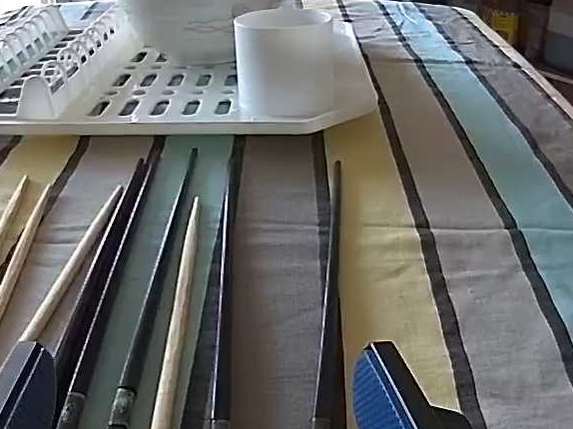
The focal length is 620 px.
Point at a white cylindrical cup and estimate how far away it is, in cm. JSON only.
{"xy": [284, 46], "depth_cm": 38.6}
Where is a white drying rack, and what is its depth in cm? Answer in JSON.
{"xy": [101, 87], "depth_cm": 49.3}
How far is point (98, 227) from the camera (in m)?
0.32
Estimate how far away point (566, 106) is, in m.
0.45
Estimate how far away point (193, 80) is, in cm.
49.7
